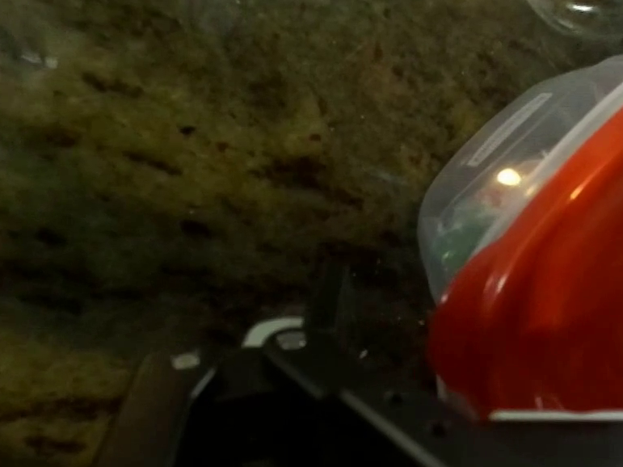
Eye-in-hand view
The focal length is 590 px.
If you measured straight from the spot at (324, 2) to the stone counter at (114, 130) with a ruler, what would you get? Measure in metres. 0.08 meters.
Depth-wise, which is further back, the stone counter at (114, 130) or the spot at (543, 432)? The stone counter at (114, 130).
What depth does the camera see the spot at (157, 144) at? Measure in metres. 0.19 meters.
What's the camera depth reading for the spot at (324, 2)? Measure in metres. 0.19 meters.
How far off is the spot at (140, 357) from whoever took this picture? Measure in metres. 0.22 meters.
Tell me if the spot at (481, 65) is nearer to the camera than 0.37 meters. Yes.
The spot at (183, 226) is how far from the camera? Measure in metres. 0.20 meters.
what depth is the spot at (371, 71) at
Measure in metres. 0.20 meters.
